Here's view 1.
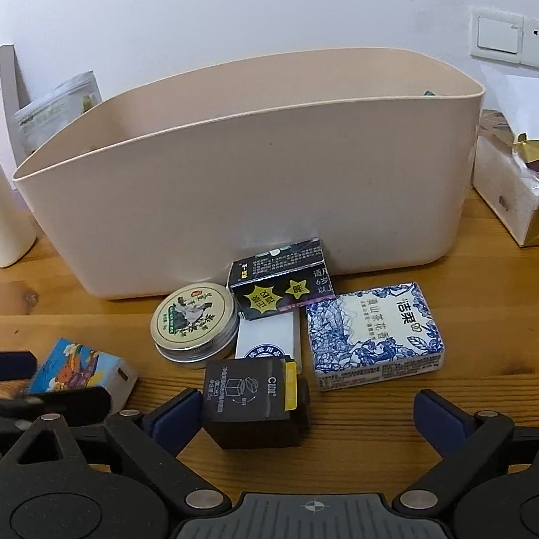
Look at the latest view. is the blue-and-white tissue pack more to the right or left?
Right.
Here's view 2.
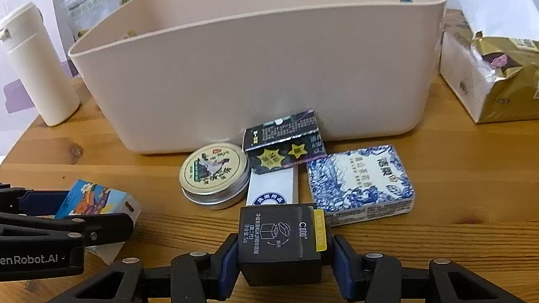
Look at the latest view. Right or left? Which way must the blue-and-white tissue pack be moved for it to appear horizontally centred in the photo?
Left.
